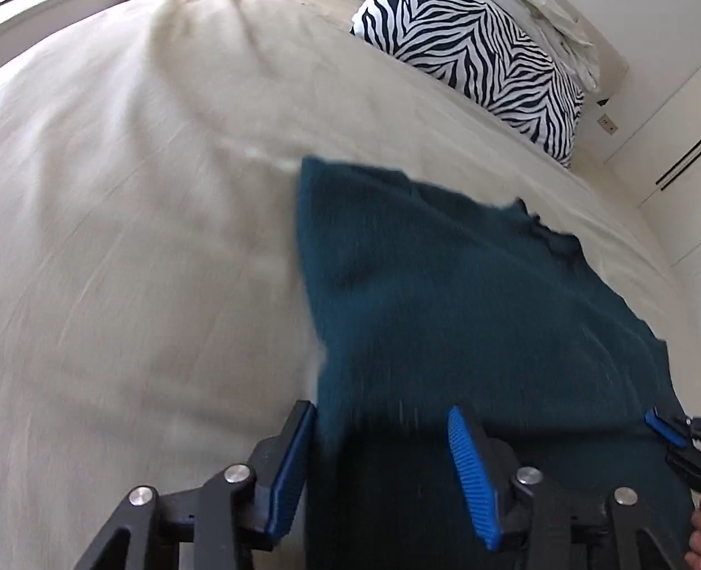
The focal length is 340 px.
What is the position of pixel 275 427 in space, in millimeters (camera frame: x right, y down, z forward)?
(-27, 48, 109)

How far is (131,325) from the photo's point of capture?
0.103 m

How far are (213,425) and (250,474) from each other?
33mm

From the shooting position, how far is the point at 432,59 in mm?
549

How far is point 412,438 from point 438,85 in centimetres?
58.8

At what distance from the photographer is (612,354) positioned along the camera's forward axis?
22.4cm

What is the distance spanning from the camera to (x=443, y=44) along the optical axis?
0.533 meters

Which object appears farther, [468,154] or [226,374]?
[468,154]

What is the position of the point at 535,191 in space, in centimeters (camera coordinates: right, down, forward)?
(23.7, -12.8, 39.0)

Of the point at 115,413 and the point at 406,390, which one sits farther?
the point at 406,390

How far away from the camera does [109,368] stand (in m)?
0.092

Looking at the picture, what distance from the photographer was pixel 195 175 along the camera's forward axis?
0.509 ft

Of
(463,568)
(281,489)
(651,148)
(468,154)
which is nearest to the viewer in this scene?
(281,489)

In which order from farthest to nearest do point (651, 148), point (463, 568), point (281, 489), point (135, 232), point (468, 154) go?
1. point (651, 148)
2. point (468, 154)
3. point (135, 232)
4. point (463, 568)
5. point (281, 489)

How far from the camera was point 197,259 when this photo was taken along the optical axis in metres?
0.131

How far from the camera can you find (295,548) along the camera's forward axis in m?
0.085

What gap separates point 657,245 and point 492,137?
85.6 centimetres

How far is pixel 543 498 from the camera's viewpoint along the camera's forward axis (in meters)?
0.058

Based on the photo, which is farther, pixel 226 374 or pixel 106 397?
pixel 226 374

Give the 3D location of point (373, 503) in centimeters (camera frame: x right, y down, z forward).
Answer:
(0.6, 7.3, 9.9)

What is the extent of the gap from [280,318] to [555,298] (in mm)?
195

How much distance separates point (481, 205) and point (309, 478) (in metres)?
0.240

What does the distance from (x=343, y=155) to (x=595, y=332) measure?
0.240 meters
